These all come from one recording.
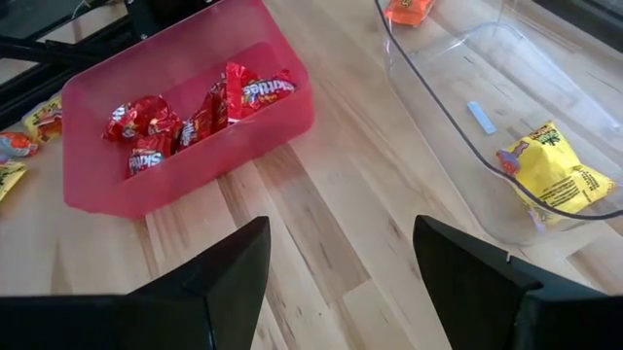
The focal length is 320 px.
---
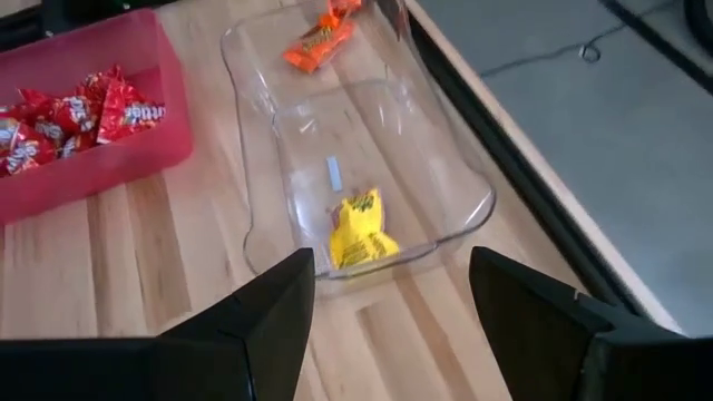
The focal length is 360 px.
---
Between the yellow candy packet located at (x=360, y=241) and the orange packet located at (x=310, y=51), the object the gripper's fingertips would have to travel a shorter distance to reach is the yellow candy packet.
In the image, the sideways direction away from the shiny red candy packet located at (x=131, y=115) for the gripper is right.
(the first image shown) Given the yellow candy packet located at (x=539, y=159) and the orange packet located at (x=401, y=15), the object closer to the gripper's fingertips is the yellow candy packet.
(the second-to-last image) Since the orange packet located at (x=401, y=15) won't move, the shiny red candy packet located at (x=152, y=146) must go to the right in the image to meet it.
